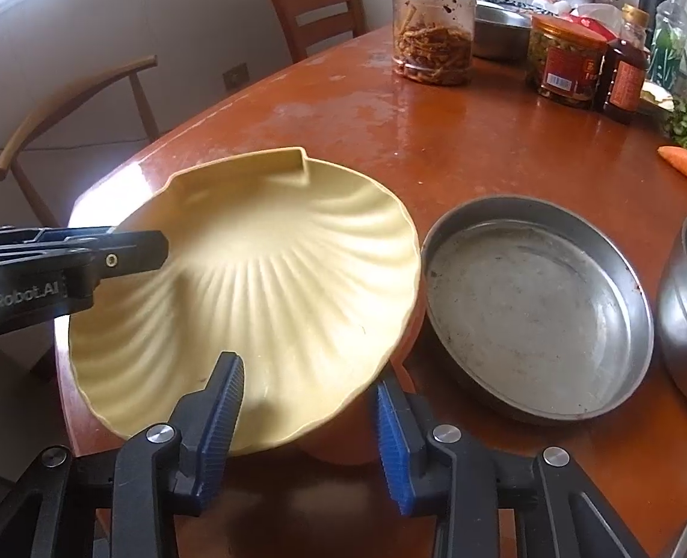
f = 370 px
Distance (the yellow shell-shaped plate at <254, 287>, the steel round pan at <537, 311>) ... 14.8 cm
Distance (pixel <514, 109>, the orange bowl at <344, 441>) ... 36.8 cm
Distance (pixel <289, 458>, pixel <541, 31>) ... 47.7 cm
